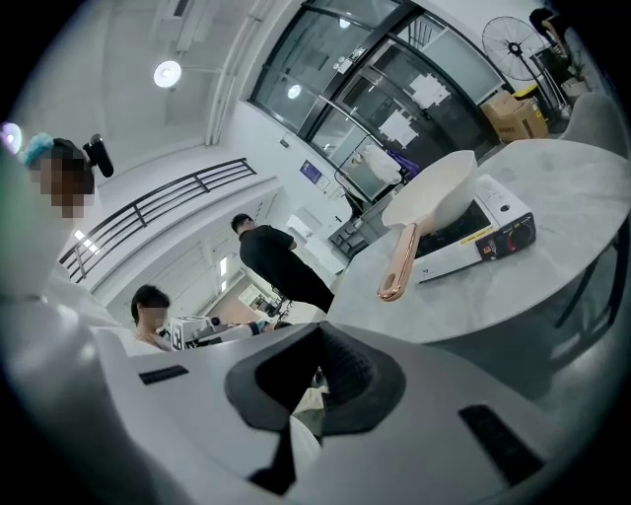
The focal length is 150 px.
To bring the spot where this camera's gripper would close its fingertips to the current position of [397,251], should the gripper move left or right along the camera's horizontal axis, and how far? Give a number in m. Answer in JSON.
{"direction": "right", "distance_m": 0.115}

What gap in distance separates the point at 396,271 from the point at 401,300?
28.5 cm

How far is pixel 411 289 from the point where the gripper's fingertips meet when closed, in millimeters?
386

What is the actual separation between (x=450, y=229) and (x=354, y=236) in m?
2.85

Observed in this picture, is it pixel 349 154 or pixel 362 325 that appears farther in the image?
pixel 349 154

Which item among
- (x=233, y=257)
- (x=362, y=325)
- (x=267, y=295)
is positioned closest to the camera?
(x=362, y=325)

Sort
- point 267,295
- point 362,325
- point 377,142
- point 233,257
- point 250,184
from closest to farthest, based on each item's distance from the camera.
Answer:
point 362,325 → point 377,142 → point 250,184 → point 233,257 → point 267,295

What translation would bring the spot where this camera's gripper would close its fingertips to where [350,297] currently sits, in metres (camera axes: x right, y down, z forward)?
(0.143, 0.143, 0.535)

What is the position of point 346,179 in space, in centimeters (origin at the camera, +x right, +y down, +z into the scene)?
(52.3, -145.4, 272.5)

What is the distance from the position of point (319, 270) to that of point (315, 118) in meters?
3.26

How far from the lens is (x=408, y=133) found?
1.79 metres

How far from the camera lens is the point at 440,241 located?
306 mm

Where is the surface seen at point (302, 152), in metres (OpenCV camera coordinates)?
(-0.334, -1.916, 2.514)

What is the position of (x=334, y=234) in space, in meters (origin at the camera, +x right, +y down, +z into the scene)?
(0.326, -0.416, 3.225)

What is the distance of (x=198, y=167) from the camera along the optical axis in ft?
7.71

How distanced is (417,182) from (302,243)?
123.19 inches

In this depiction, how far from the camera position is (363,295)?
569 millimetres

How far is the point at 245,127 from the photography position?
256.0 cm

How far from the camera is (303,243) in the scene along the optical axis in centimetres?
345.4

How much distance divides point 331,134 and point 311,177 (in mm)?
914

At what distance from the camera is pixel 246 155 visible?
3.00 m

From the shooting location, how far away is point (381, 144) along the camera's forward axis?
2044 mm

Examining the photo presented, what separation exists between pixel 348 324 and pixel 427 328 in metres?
0.29

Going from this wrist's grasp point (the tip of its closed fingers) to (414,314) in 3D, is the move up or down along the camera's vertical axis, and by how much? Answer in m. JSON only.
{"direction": "down", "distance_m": 0.094}

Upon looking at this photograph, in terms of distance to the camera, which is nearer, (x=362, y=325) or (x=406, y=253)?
(x=406, y=253)

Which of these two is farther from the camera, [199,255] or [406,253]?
[199,255]

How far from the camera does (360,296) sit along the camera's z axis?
0.58 m
